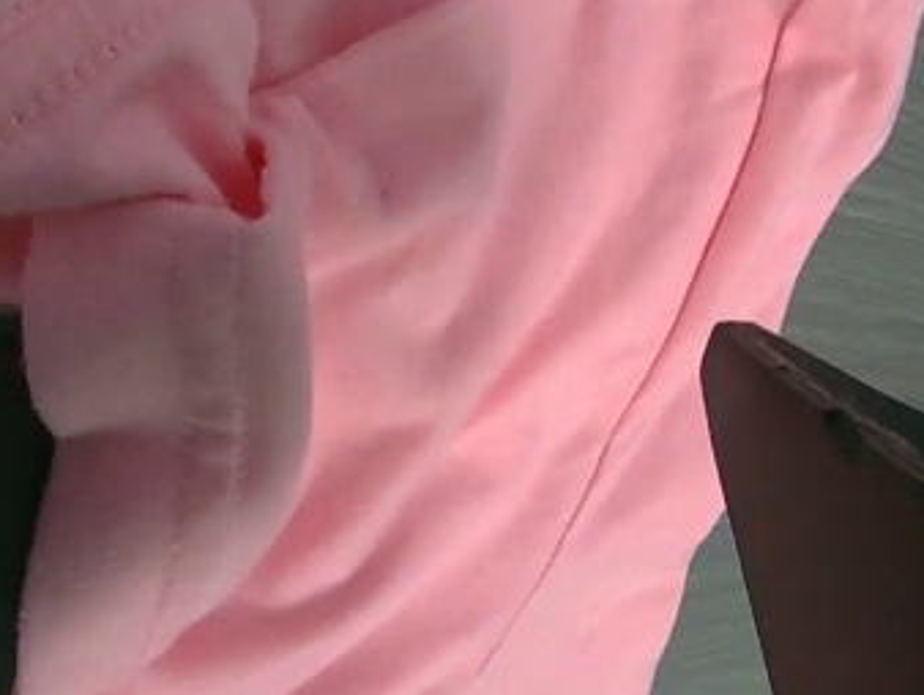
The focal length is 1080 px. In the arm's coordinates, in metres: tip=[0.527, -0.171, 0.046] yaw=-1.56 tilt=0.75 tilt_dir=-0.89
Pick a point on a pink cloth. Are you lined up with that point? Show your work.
Pink cloth: at (373, 214)
Going straight down, the gripper lands at: (336, 283)
Gap right in the picture ~ 0.005 m
Gap up in the picture ~ 0.010 m
Picture right, in the arm's axes = (cos(yaw), sin(yaw)) = (cos(-1.56), sin(-1.56)) = (0.011, -1.000)
Picture up, in the arm's axes = (-sin(yaw), cos(yaw)) = (1.000, 0.011)
Move = gap right * picture right + gap up * picture up = 0.005 * (0.011, -1.000) + 0.010 * (1.000, 0.011) = (0.010, -0.005) m
Goal = tip + move = (0.527, -0.171) + (0.010, -0.005) = (0.537, -0.176) m
Length of the move = sqrt(0.010**2 + (-0.005)**2) = 0.011 m
Lined up (within 0.02 m)? 0.011 < 0.02, so yes
